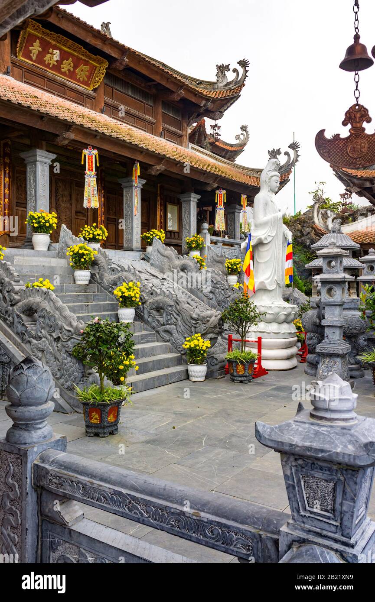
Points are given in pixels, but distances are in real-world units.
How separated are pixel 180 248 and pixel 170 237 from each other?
0.61 metres

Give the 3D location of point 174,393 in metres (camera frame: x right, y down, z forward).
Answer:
(-0.22, 1.49, 6.80)

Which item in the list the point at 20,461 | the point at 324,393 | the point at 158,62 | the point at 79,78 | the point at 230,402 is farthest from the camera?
the point at 158,62

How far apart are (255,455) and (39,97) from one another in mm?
10418

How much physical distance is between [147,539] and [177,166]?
1263 cm

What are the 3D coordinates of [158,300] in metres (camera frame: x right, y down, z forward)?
(-0.59, -0.01, 8.44)

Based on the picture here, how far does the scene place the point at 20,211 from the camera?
1217cm

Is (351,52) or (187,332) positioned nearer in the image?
(351,52)

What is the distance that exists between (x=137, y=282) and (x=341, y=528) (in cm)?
739

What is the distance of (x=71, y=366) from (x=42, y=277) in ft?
10.3

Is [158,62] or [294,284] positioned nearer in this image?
[158,62]

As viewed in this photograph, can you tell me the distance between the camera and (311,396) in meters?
1.49

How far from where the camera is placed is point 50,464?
7.45 feet

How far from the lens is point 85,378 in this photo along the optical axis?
18.5 feet

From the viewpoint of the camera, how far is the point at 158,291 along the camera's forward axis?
28.2 feet

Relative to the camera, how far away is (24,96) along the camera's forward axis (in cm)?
1000

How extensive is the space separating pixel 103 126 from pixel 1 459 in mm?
11151

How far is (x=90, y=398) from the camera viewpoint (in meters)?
4.87

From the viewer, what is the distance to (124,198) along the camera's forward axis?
13656mm

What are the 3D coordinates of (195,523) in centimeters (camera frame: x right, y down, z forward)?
(3, 92, 175)

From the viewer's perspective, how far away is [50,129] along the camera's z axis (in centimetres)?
1033

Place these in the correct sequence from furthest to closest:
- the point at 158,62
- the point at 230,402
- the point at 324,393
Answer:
the point at 158,62, the point at 230,402, the point at 324,393

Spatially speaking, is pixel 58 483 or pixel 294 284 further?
pixel 294 284
